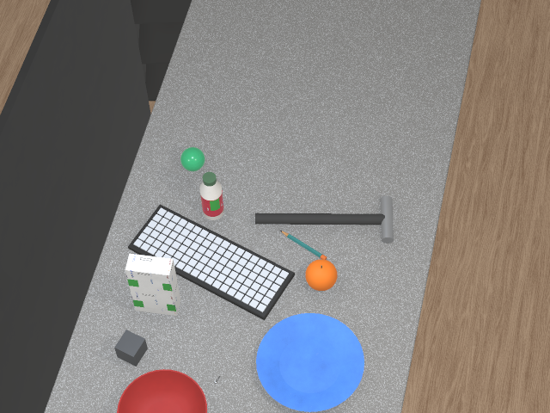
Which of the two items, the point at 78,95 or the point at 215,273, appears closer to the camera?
the point at 215,273

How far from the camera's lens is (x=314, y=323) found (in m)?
2.640

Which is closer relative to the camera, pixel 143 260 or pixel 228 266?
pixel 143 260

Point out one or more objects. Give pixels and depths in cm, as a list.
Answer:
- box (153,284): 256.4 cm
- ball (192,159): 283.1 cm

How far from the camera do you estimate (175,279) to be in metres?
2.600

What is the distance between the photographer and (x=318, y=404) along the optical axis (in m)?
2.538

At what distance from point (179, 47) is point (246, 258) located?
0.644m

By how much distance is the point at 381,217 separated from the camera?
276.6cm

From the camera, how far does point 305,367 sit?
2596mm

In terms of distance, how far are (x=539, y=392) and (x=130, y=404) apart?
55.35 inches

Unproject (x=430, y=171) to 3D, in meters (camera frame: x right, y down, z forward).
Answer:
(0.361, -0.081, 2.859)

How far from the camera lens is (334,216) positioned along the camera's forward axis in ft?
9.088

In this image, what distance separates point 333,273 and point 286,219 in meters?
0.189

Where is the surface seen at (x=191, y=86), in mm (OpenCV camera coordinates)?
(-205, -294, 3009)

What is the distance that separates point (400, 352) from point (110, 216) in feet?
4.443

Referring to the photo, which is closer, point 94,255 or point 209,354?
point 209,354

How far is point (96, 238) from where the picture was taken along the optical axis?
11.804ft

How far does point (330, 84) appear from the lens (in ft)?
9.850
